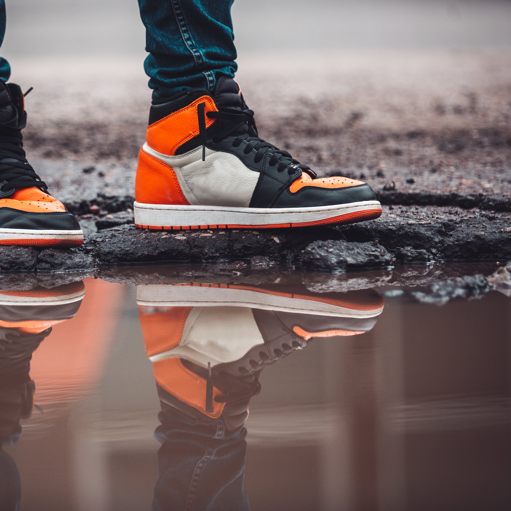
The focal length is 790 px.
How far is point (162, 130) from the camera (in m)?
1.014
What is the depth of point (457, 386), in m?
0.642
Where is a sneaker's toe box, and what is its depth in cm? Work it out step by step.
Location: (325, 193)
Edge pixels: (277, 196), (372, 190)
Span in the image = sqrt((372 - 277)**2 + (196 - 190)**2) = 95 px
Actual span ~ 11.7 cm
Distance from the camera = focal length * actual span / span in the image = 790 * 11.7 / 95 = 97.3 cm
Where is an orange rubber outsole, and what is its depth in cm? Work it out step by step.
Location: (322, 221)
Edge pixels: (137, 226), (381, 214)
Span in the image = sqrt((381 - 137)**2 + (226 - 214)**2) = 244 px
Actual span ~ 29.6 cm
Distance from the camera = focal length * actual span / span in the image = 790 * 29.6 / 244 = 95.8 cm
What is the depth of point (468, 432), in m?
0.588
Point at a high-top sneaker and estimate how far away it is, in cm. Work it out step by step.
Location: (230, 172)
Edge pixels: (142, 148), (378, 214)
Span in the image = sqrt((378 - 142)**2 + (214 - 148)**2) = 245 px
Actual span ~ 31.1 cm
Distance from the camera = focal length * actual span / span in the image = 790 * 31.1 / 245 = 100.3 cm
